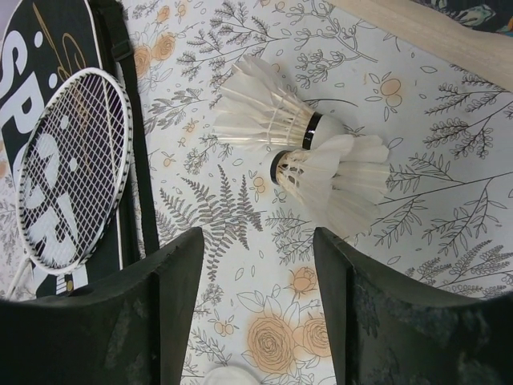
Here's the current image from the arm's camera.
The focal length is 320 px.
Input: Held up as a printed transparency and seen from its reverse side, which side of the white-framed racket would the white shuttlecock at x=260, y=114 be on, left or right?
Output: Left
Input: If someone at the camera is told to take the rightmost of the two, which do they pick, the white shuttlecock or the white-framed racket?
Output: The white shuttlecock
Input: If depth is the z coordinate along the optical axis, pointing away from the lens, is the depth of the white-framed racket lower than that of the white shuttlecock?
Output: No
